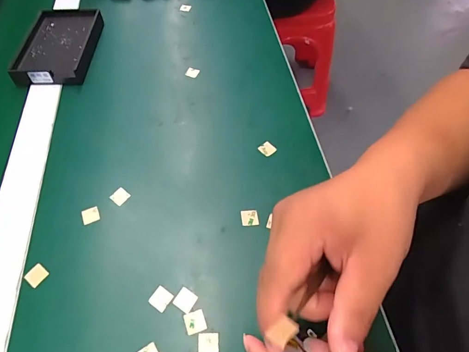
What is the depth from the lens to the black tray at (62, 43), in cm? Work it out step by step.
Opposite edges: (15, 84), (100, 12)
Actual size across the view ≈ 15.3 cm
Size in pixels = sqrt((100 - 15)^2 + (84 - 12)^2) = 111 px
Focal length ≈ 340 px
Depth = focal length * actual size / size in pixels = 340 * 15.3 / 111 = 46.9 cm
